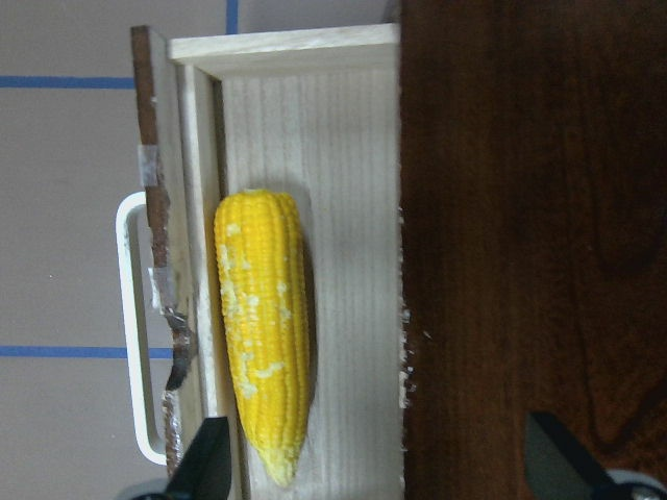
- Quick sanity check: is the corn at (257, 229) closer than 6 cm to the end effector tips? Write 1 for yes and 0 for no.
- 0
- Ignoring left-right and up-down, how far ahead of the fingers along the tool axis is the white handle?
- approximately 12.8 cm
- Gripper-to-white handle alignment offset, please.
- left by 13.8 cm, then up by 5.8 cm
